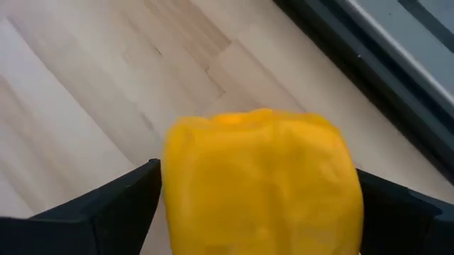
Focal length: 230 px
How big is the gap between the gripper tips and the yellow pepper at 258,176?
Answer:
3 centimeters.
